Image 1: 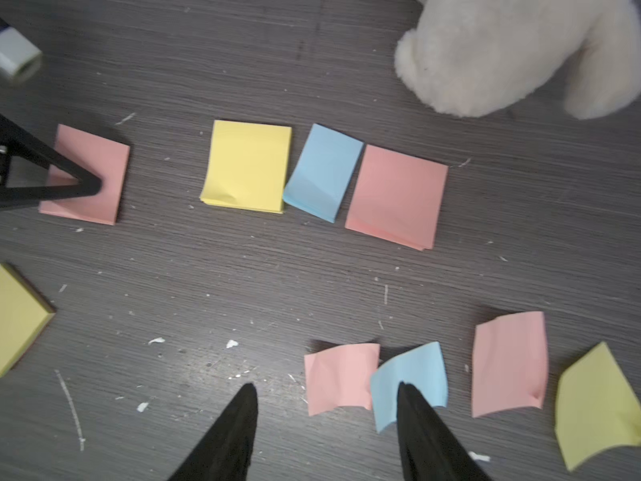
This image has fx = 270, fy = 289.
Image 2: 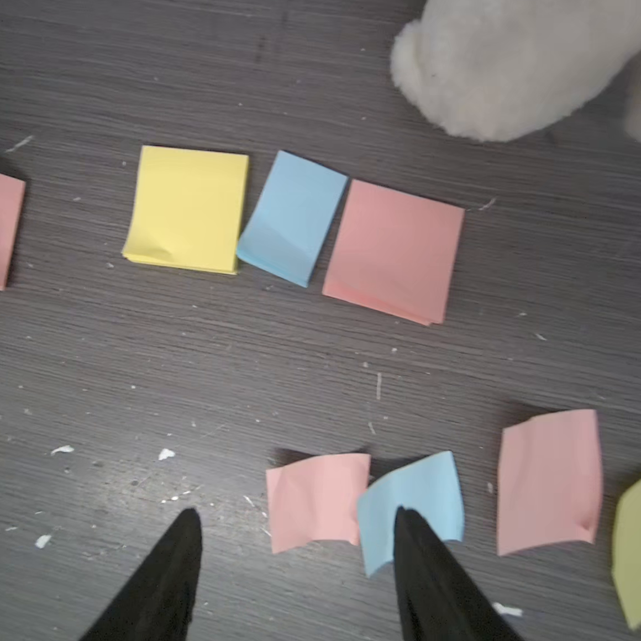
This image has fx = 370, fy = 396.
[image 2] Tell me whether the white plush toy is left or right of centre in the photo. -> right
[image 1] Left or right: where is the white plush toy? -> right
